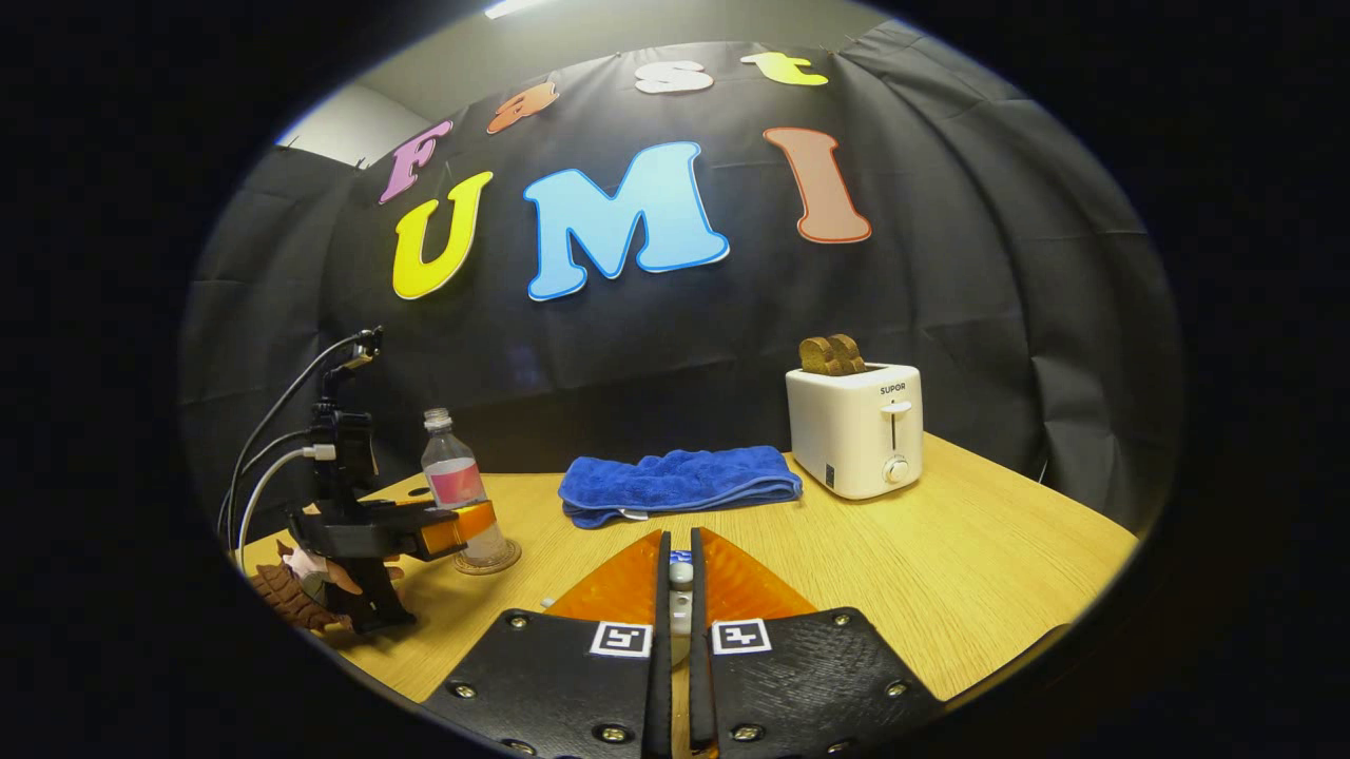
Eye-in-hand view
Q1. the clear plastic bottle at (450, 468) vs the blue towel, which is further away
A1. The blue towel.

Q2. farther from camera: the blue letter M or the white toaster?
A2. The blue letter M.

